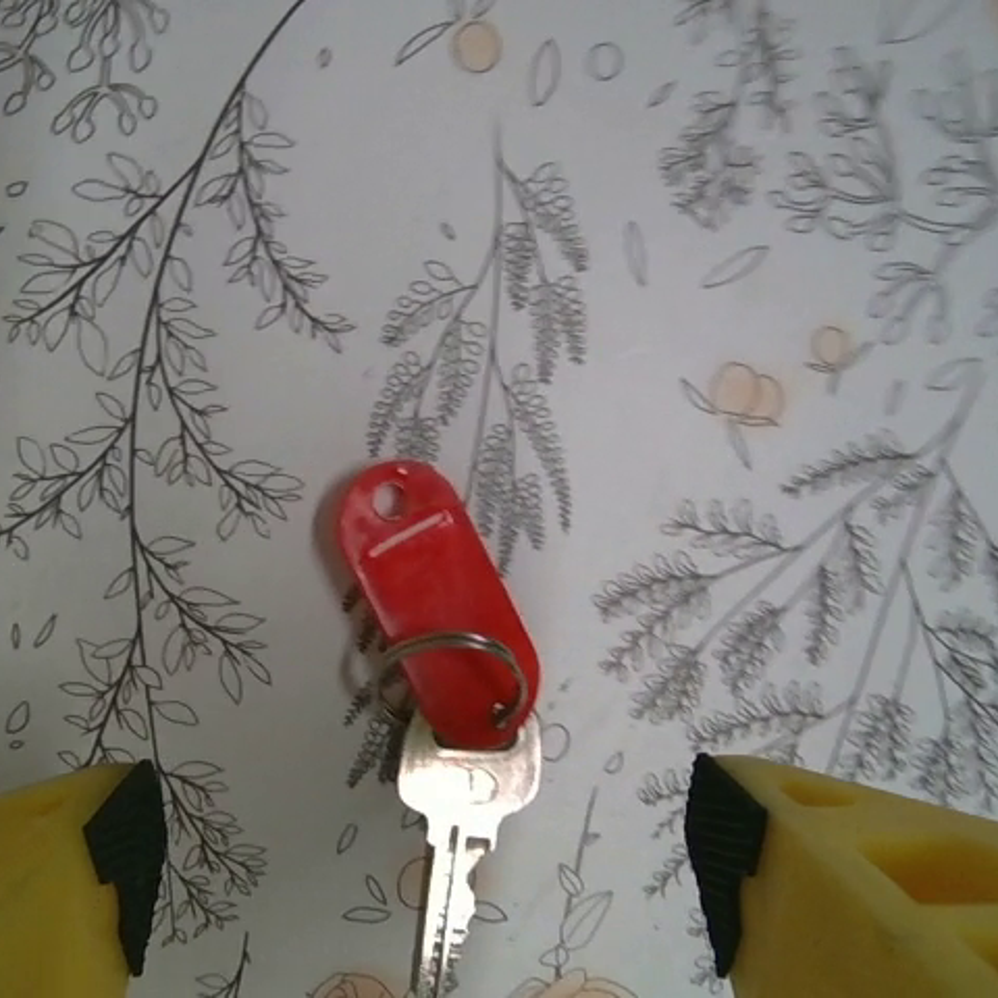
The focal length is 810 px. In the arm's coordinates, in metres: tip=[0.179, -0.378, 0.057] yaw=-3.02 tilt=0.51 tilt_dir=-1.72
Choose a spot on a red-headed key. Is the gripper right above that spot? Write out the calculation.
Red-headed key: pixel (425, 566)
Spot straight below the gripper: (388, 718)
Offset right in the picture ≈ 0.006 m
Offset up in the picture ≈ 0.025 m
Picture right, in the arm's axes = (cos(yaw), sin(yaw)) = (cos(-3.02), sin(-3.02)) = (-0.993, -0.121)
Picture up, in the arm's axes = (-sin(yaw), cos(yaw)) = (0.121, -0.993)
Move = offset right × picture right + offset up × picture up = 0.006 × (-0.993, -0.121) + 0.025 × (0.121, -0.993) = (-0.003, -0.026) m
Target = tip + move = (0.179, -0.378) + (-0.003, -0.026) = (0.176, -0.404) m
Distance to move = √((-0.003)² + (-0.026)²) = 0.026 m
Lined up (within 0.02 m)? 0.026 ≥ 0.02, so no
